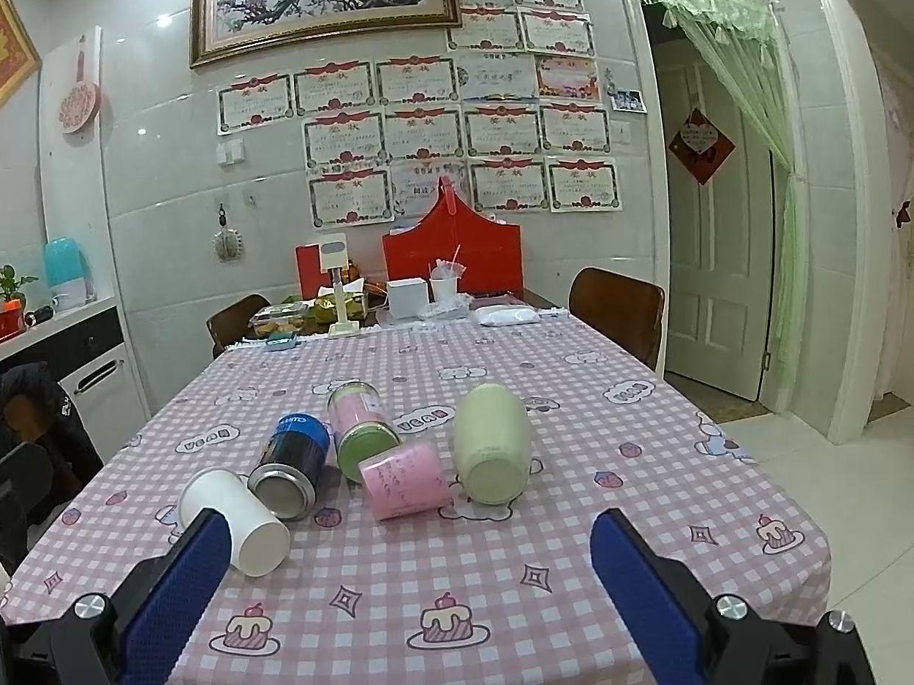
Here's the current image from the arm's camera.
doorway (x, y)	(714,261)
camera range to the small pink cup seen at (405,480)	14.9 inches
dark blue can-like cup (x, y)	(290,455)
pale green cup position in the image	(491,443)
